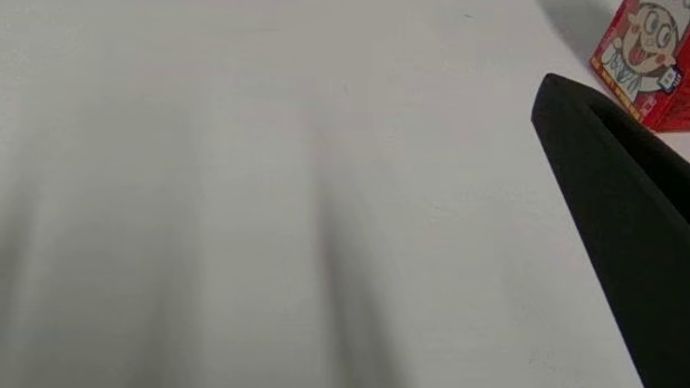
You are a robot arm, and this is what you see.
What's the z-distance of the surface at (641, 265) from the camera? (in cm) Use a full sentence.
The camera sees the surface at (641, 265) at a depth of 10.0 cm.
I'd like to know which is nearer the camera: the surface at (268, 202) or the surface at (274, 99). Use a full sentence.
Of the surface at (268, 202) and the surface at (274, 99), nearest the camera position is the surface at (268, 202).
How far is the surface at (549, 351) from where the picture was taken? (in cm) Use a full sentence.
Along the camera's viewing axis, the surface at (549, 351) is 22.6 cm out.
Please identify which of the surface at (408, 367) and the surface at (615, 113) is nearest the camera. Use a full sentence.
Weighing the surface at (408, 367) against the surface at (615, 113) for camera distance, the nearer is the surface at (615, 113).
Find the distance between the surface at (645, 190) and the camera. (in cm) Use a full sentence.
Looking through the camera, the surface at (645, 190) is about 9.8 cm away.
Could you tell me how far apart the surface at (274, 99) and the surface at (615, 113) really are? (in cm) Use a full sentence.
From the surface at (274, 99) to the surface at (615, 113) it is 19.3 cm.
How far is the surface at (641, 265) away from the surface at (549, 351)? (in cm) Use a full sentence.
The direct distance between the surface at (641, 265) and the surface at (549, 351) works out to 13.3 cm.
